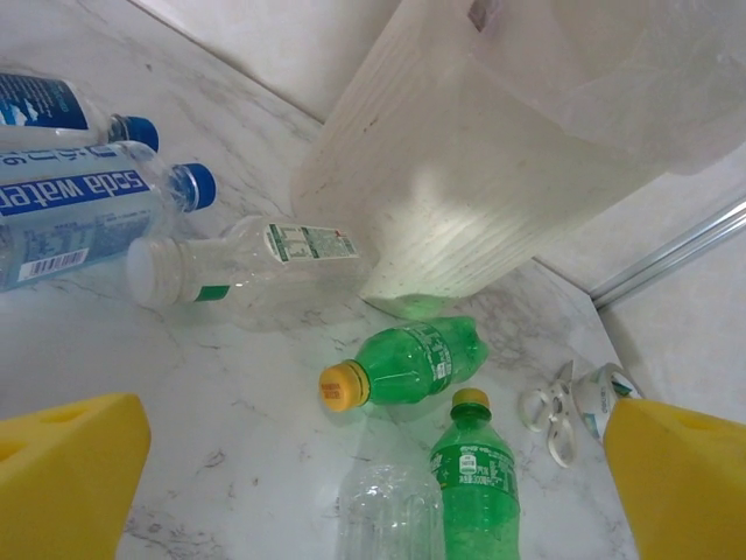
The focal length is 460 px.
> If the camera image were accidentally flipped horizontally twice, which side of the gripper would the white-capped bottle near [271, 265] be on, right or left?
left
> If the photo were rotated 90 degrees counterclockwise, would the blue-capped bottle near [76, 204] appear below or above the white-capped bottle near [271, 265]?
below
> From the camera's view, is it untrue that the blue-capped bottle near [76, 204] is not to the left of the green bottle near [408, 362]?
yes
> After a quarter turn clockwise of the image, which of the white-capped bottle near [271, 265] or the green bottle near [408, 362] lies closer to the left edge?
the green bottle
